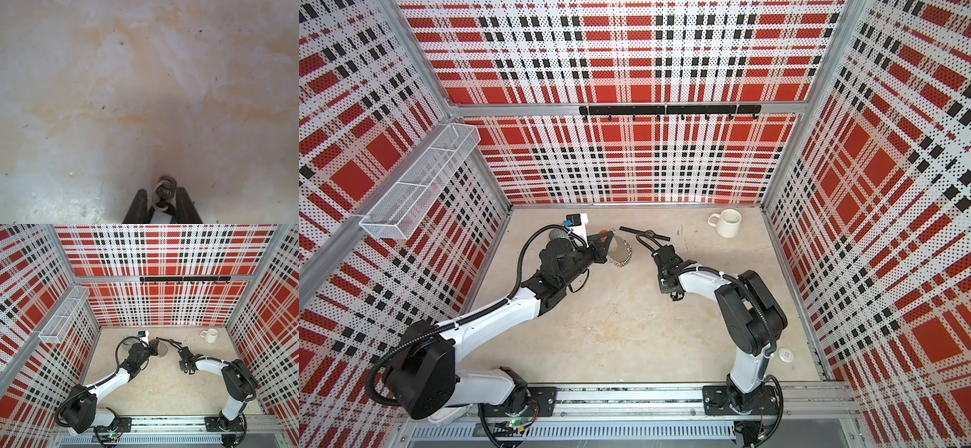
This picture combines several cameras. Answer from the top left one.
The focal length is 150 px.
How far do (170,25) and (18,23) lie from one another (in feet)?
0.32

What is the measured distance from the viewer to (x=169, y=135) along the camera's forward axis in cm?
10.9

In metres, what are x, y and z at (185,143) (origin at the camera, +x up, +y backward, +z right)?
(-0.022, -0.109, 0.027)

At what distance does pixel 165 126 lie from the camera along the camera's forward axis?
10.8 cm

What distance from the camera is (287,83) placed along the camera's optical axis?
0.11m

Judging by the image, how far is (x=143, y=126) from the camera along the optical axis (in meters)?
0.11

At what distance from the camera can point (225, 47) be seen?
0.11 m

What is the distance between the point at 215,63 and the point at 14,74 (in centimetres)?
13.5

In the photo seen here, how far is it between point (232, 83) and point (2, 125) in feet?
0.52

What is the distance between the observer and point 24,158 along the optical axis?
0.10m

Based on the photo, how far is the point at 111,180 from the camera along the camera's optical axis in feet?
0.35

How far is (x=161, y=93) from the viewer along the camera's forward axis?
0.356 feet

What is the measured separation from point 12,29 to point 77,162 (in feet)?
0.29

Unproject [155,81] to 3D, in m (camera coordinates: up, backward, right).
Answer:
(0.020, -0.108, 0.005)

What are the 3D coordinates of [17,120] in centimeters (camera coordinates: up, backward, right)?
(-0.6, -10.4, -8.4)

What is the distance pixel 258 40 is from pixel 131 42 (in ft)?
0.32

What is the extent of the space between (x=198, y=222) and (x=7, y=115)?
0.414 feet

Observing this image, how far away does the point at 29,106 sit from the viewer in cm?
10.5
